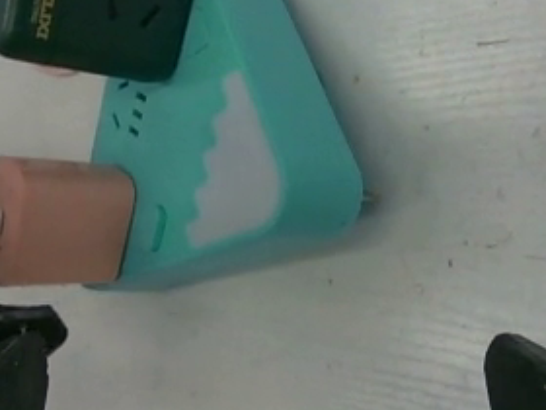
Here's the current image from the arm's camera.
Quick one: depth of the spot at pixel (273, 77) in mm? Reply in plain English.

It's roughly 229 millimetres from the lens.

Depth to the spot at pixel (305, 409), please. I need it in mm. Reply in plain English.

Its depth is about 273 millimetres.

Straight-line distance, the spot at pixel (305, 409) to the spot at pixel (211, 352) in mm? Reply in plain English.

My estimate is 49 millimetres.

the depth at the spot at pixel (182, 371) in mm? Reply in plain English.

Depth: 314 millimetres.

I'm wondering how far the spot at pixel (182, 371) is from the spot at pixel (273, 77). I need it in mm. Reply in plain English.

Looks like 141 millimetres.

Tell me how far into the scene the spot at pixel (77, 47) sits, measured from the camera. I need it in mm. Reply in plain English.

227 millimetres from the camera.

